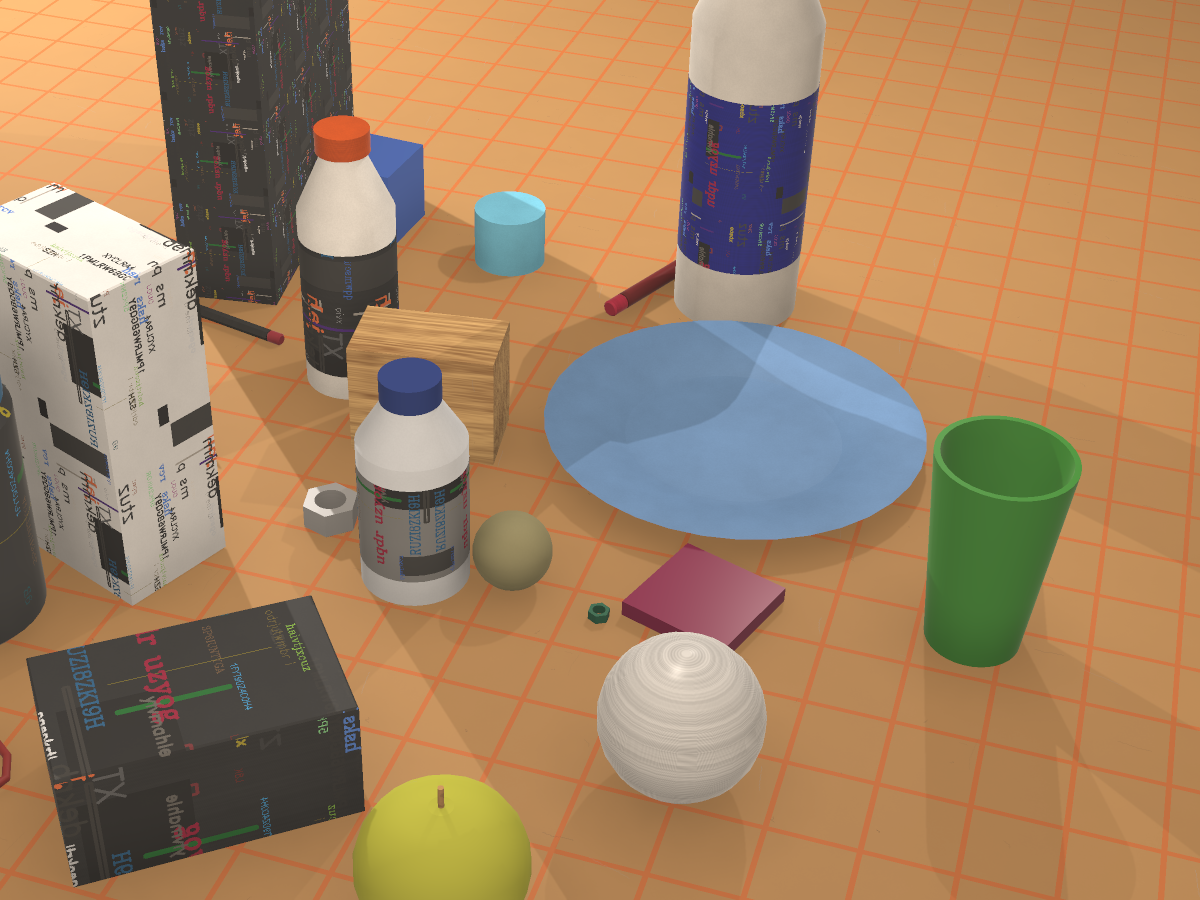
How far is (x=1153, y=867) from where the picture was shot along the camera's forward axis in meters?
0.787

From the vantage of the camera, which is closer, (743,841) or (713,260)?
(743,841)

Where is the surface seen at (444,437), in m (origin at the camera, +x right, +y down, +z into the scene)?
(-0.073, -0.006, 0.867)

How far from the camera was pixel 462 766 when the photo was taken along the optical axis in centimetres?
82.2

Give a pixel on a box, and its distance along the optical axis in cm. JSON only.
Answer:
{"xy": [197, 737], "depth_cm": 74.4}

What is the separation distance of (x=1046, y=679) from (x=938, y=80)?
2.250 feet

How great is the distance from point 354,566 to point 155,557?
0.323 feet

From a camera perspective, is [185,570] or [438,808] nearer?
[438,808]

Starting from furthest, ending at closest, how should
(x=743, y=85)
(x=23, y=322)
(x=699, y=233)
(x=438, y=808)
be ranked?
(x=699, y=233) > (x=743, y=85) > (x=23, y=322) > (x=438, y=808)

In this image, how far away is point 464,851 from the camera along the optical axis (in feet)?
2.304

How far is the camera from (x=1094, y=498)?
1.001 meters

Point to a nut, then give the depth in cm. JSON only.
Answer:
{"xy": [596, 610], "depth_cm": 90.8}

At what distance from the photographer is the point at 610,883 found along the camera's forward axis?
0.770 m

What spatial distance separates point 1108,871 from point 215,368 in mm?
573

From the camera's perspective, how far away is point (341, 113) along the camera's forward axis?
123.5cm

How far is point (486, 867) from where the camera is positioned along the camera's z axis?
27.71 inches

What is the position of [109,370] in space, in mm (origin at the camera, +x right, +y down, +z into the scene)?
(-220, -36, 826)

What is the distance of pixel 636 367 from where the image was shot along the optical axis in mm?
1072

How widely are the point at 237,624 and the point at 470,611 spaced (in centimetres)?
14.2
